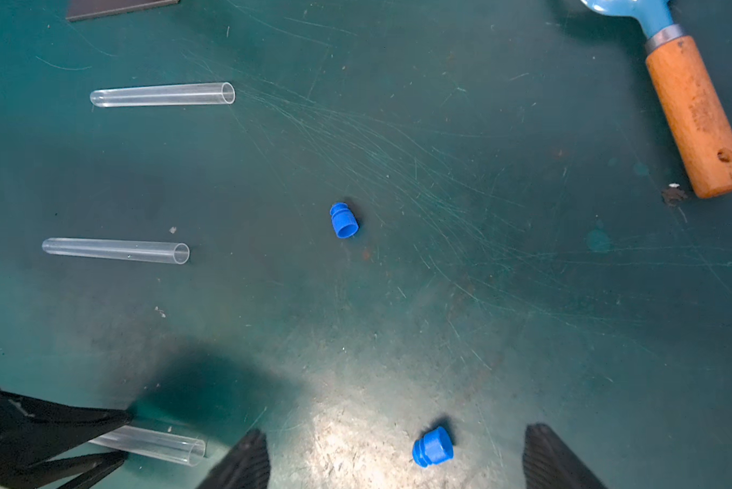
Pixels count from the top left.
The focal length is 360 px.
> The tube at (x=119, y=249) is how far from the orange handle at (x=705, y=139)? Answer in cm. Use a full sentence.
As the crow flies, the orange handle at (x=705, y=139) to the tube at (x=119, y=249) is 41.0 cm.
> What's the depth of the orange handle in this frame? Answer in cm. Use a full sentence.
Seen from the camera, the orange handle lies at a depth of 18.7 cm.
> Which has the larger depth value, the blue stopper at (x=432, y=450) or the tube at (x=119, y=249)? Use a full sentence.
Of the blue stopper at (x=432, y=450) and the tube at (x=119, y=249), the one farther from the camera is the tube.
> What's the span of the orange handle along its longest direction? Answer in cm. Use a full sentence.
Judging from the image, the orange handle is about 8.2 cm long.
